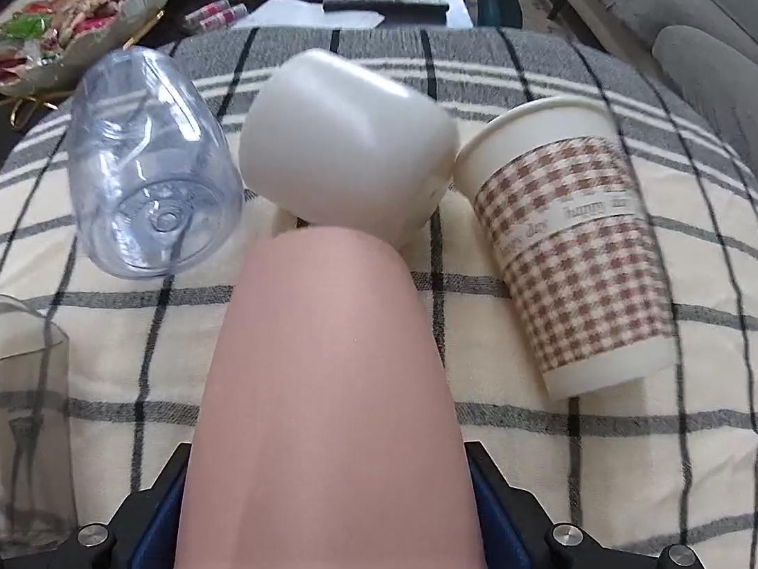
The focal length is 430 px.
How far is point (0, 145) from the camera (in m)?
0.380
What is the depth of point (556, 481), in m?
0.133
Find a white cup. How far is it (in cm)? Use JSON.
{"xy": [340, 145], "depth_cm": 12.5}
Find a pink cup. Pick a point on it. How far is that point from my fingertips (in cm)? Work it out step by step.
Where the fingertips would meet: at (332, 457), depth ~ 12.9 cm
Pink cup: at (328, 536), depth ~ 6.9 cm
Forward = object depth - fingertip depth = 6.9 - 12.9 = -6.0 cm
Right of the fingertips ~ -0.1 cm
Down from the fingertips ~ -0.2 cm
Total distance = sqrt(forward**2 + right**2 + down**2) = sqrt((-6.0)**2 + (-0.1)**2 + (-0.2)**2) = 6.0 cm
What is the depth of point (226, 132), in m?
0.205
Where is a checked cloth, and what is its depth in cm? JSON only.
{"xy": [675, 455], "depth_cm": 12.8}
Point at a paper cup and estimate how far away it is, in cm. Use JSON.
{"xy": [548, 183], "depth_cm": 11.1}
